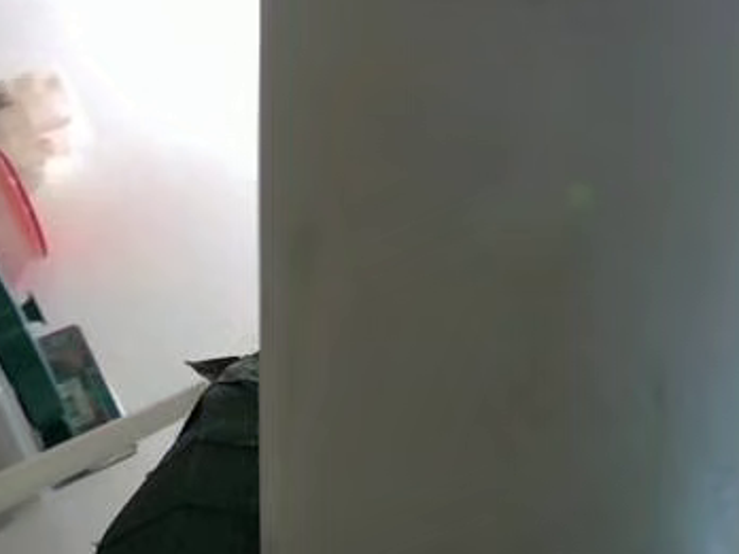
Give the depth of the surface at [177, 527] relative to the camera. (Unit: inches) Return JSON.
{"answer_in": 3}
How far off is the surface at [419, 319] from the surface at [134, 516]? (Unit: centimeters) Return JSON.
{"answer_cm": 3}
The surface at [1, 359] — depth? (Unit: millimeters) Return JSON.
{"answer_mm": 739}
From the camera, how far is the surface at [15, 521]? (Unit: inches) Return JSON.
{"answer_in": 32}
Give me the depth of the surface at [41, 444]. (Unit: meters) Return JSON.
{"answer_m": 0.73}
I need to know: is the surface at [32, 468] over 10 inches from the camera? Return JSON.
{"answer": true}
